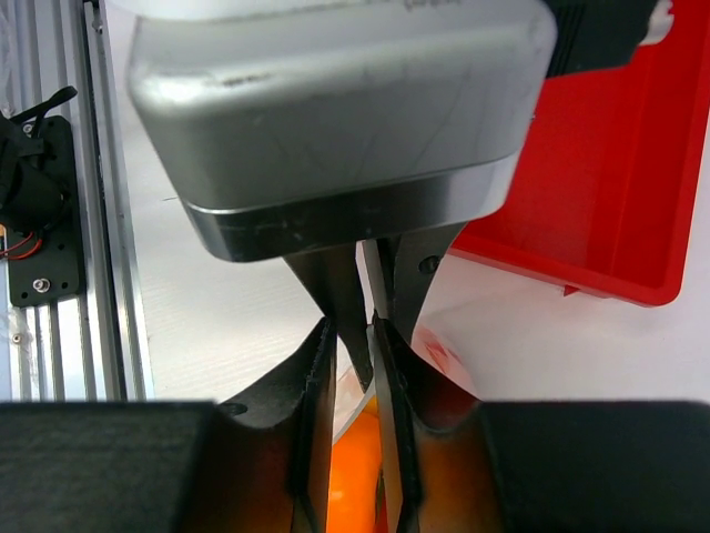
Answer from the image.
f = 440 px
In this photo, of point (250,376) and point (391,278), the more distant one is point (250,376).
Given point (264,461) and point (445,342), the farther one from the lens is point (445,342).
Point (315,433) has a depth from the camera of 76 millimetres.
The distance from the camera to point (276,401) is 79 millimetres.
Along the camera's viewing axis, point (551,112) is 443 millimetres out.
